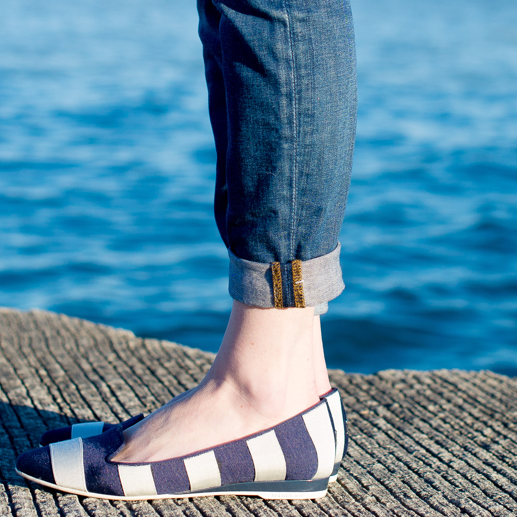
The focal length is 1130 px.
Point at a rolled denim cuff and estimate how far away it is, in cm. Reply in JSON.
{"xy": [287, 281], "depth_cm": 87.5}
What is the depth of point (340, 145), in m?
0.882
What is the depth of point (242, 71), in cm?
87.5
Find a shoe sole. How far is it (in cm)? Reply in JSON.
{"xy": [230, 490], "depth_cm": 93.2}
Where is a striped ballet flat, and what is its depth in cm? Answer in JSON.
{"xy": [201, 471], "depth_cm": 91.8}
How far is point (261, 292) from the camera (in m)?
0.879
